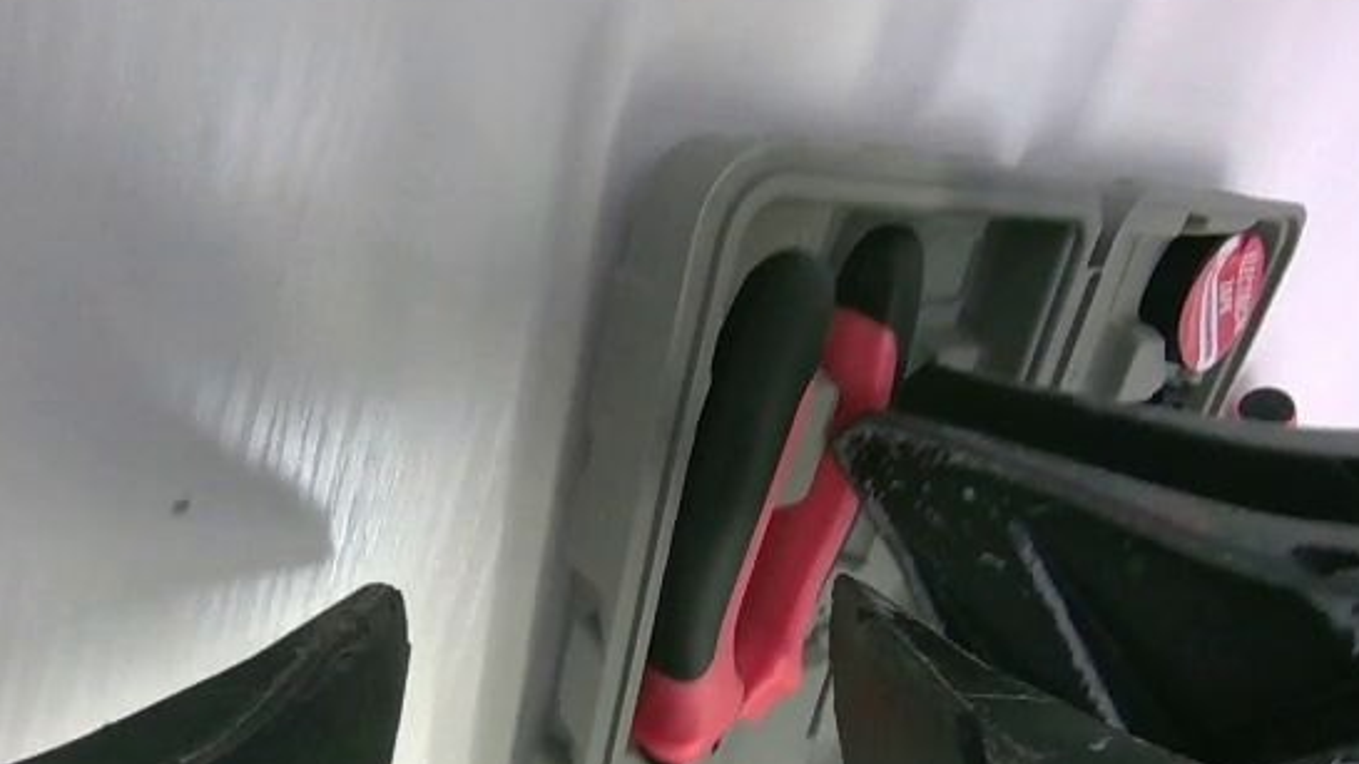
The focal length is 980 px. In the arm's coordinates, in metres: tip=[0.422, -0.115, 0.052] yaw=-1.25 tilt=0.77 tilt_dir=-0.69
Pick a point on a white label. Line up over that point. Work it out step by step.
White label: at (1223, 297)
Going straight down, the gripper lands at: (497, 522)
Offset right in the picture ≈ 0.228 m
Offset up in the picture ≈ 0.001 m
Picture right, in the arm's axes = (cos(yaw), sin(yaw)) = (cos(-1.25), sin(-1.25)) = (0.315, -0.949)
Picture up, in the arm's axes = (-sin(yaw), cos(yaw)) = (0.949, 0.315)
Move = offset right * picture right + offset up * picture up = 0.228 * (0.315, -0.949) + 0.001 * (0.949, 0.315) = (0.073, -0.216) m
Goal = tip + move = (0.422, -0.115) + (0.073, -0.216) = (0.495, -0.331) m
Distance to move = sqrt(0.073^2 + (-0.216)^2) = 0.228 m
Already lined up (within 0.02 m)? 0.228 >= 0.02, so no
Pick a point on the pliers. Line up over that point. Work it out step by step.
Pliers: at (782, 531)
Going straight down, the gripper lands at: (497, 522)
Offset right in the picture ≈ 0.052 m
Offset up in the picture ≈ -0.011 m
Picture right, in the arm's axes = (cos(yaw), sin(yaw)) = (cos(-1.25), sin(-1.25)) = (0.315, -0.949)
Picture up, in the arm's axes = (-sin(yaw), cos(yaw)) = (0.949, 0.315)
Move = offset right * picture right + offset up * picture up = 0.052 * (0.315, -0.949) + (-0.011) * (0.949, 0.315) = (0.006, -0.053) m
Goal = tip + move = (0.422, -0.115) + (0.006, -0.053) = (0.428, -0.168) m
Distance to move = sqrt(0.006^2 + (-0.053)^2) = 0.053 m
Already lined up (within 0.02 m)? 0.053 >= 0.02, so no
